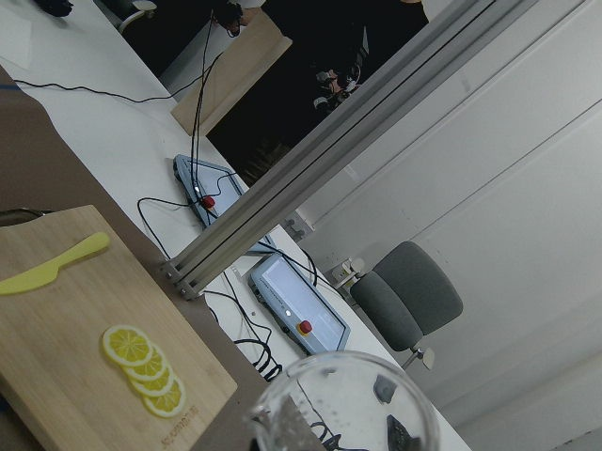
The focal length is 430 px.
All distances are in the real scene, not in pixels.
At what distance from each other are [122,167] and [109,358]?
1.835 ft

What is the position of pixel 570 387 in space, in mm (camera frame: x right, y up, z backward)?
(1287, -786, -2077)

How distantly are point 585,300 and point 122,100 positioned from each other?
7.950ft

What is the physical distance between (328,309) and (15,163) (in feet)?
2.637

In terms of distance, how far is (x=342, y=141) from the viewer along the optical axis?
53.6 centimetres

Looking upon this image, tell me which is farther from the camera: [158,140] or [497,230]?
[497,230]

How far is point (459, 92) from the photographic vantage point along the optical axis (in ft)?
7.380

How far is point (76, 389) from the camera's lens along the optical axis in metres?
0.432

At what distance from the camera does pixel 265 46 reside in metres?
1.168

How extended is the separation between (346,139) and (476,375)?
2.487 m

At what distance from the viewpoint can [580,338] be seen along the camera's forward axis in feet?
6.961

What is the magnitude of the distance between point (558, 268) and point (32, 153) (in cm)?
247.2

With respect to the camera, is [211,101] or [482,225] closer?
[211,101]

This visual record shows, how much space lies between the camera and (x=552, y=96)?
213.7 centimetres

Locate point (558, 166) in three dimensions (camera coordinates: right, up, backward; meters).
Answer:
(1.302, 0.292, -2.208)

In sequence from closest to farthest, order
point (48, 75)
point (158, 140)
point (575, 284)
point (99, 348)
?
point (99, 348)
point (48, 75)
point (158, 140)
point (575, 284)

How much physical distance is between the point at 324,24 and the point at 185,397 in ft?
3.110

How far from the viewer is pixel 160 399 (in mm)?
489

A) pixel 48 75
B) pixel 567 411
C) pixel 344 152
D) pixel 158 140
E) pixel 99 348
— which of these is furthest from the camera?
pixel 567 411

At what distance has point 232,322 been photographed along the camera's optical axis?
0.876 metres

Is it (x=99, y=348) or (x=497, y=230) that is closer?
(x=99, y=348)

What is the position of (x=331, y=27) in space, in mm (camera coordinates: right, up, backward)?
(75, 500, -1106)

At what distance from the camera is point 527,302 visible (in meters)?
2.412
